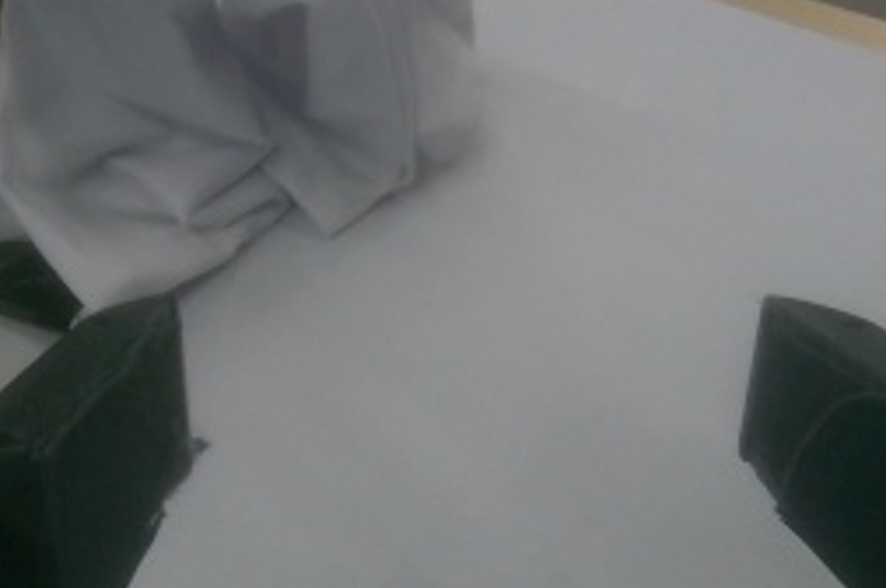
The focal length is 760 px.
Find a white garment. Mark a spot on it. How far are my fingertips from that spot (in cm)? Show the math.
Where the fingertips would meet: at (458, 330), depth: about 11.2 cm
White garment: at (236, 5), depth: about 22.9 cm
Ahead = object depth - fingertip depth = 22.9 - 11.2 = 11.7 cm
Right of the fingertips: about -5.8 cm
Down from the fingertips: about -9.1 cm
Total distance = sqrt(ahead^2 + right^2 + down^2) = sqrt(11.7^2 + (-5.8)^2 + (-9.1)^2) = 15.9 cm
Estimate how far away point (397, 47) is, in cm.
25.7
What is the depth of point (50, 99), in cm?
23.2
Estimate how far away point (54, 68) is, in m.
0.230
